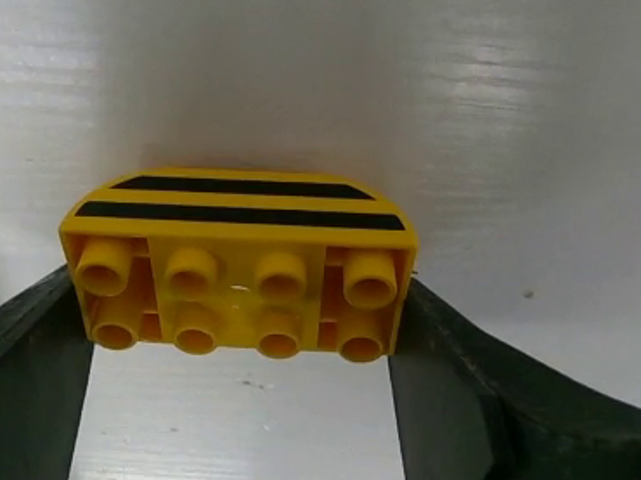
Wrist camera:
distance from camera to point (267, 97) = 130 mm.
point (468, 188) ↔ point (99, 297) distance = 79 mm.
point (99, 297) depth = 130 mm.
